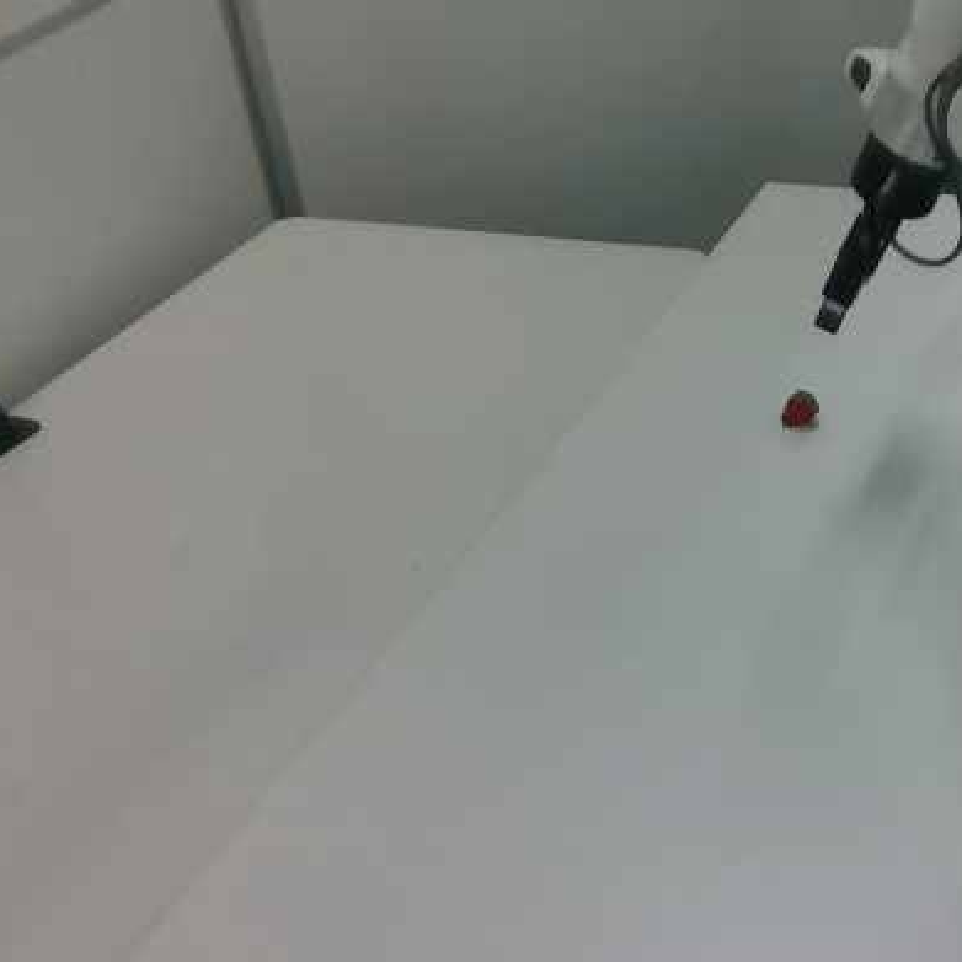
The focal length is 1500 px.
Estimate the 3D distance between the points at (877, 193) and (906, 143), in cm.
5.4
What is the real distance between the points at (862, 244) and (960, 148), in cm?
17.3
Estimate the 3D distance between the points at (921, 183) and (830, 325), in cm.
14.7
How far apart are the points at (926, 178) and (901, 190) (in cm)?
2.2
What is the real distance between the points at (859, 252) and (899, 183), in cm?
6.1
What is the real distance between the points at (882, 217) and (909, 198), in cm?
2.8
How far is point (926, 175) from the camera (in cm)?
119.3
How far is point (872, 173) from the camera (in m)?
1.207
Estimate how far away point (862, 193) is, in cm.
122.3
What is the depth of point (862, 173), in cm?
121.8
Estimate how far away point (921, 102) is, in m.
1.142
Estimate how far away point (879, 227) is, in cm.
123.0
